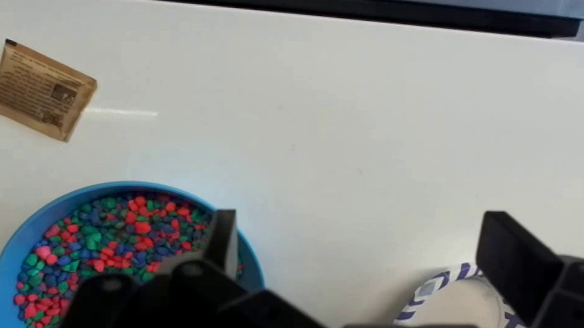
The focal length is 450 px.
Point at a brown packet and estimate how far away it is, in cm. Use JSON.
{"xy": [40, 92], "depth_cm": 31.2}
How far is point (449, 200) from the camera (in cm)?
38.9
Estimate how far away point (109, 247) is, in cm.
31.1
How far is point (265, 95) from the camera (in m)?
0.340
